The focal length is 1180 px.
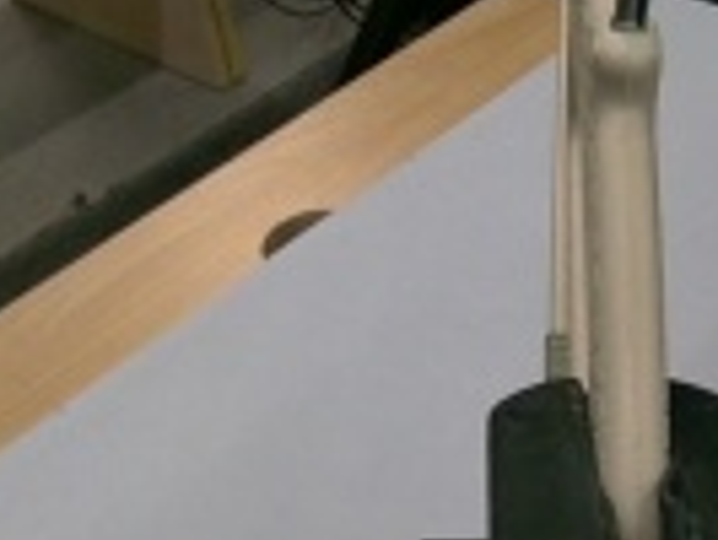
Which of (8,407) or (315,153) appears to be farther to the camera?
(315,153)

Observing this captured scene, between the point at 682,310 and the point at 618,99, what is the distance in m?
0.378

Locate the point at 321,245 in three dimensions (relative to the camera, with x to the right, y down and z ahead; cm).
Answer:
(-1.5, -0.9, 51.7)

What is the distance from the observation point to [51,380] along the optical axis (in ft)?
1.664

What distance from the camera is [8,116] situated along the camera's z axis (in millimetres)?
1872

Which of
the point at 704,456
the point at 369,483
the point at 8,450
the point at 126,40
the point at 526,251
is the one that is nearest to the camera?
the point at 704,456

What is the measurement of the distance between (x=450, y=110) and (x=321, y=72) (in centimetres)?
123.6

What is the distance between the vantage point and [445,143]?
56.3 centimetres

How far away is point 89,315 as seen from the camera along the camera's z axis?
0.537 meters

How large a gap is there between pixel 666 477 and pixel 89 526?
1.160ft

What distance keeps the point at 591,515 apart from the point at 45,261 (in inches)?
62.62

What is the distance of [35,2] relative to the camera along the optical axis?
2141 millimetres

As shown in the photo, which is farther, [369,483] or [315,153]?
[315,153]

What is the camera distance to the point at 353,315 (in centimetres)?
47.9

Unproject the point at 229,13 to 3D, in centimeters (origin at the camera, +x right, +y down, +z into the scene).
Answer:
(-18.2, -36.9, 180.3)

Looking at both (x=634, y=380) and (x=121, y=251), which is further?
(x=121, y=251)

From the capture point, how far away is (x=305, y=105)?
5.856 feet

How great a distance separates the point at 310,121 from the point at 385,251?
149 millimetres

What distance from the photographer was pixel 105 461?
1.433 ft

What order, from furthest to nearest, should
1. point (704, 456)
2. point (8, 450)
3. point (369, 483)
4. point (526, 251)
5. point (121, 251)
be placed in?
point (121, 251) → point (526, 251) → point (8, 450) → point (369, 483) → point (704, 456)

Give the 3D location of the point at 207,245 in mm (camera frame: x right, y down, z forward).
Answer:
(-69, -10, 564)

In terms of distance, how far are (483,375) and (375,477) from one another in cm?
6.1

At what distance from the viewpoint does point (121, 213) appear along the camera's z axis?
1.675 meters
